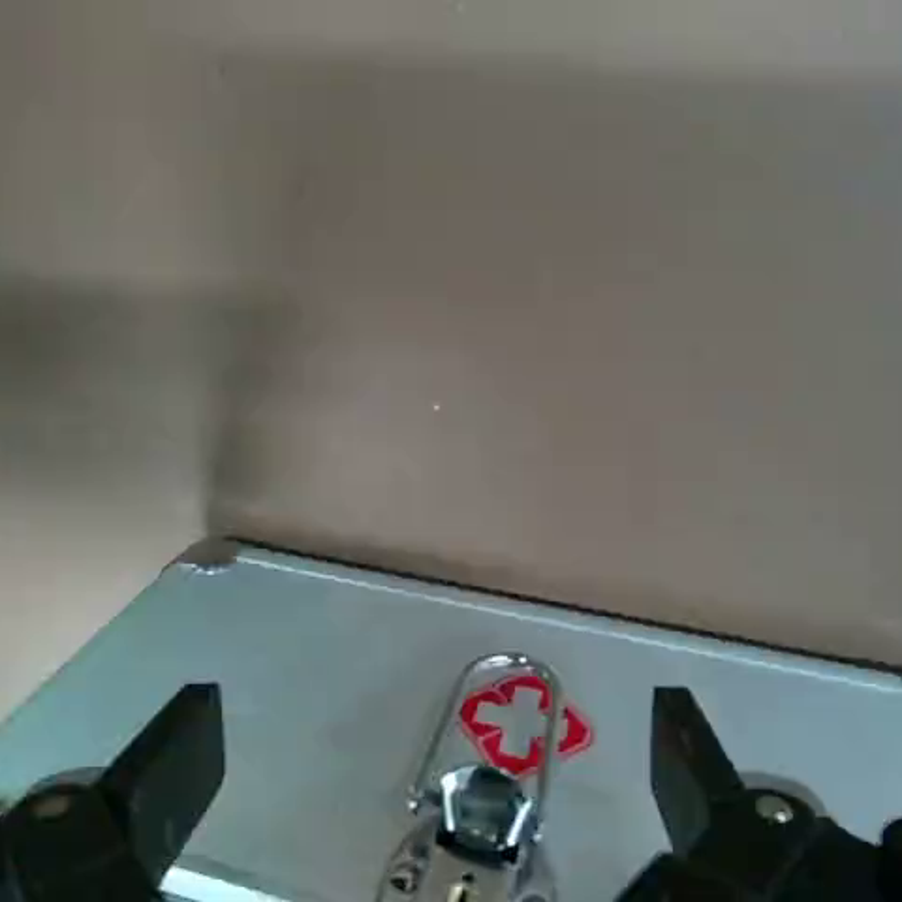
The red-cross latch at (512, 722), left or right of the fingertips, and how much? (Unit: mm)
16 mm to the right
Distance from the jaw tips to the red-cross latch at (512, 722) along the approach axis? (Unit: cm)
2.6 cm
